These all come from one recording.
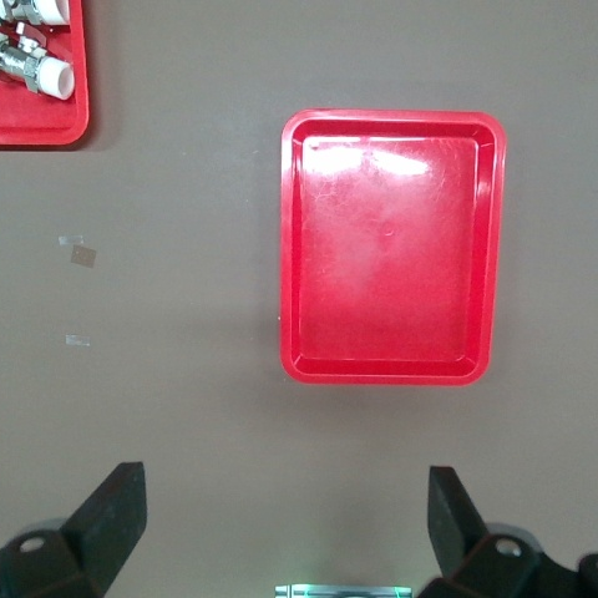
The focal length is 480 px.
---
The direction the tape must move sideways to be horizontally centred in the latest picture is right.
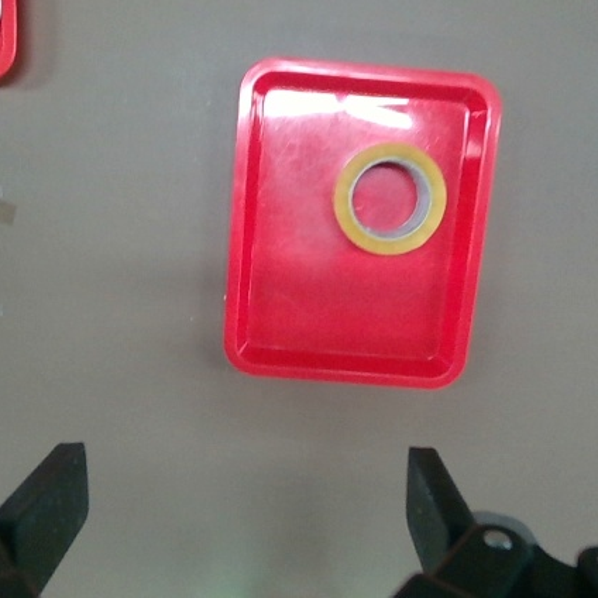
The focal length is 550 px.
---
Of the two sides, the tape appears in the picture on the right.
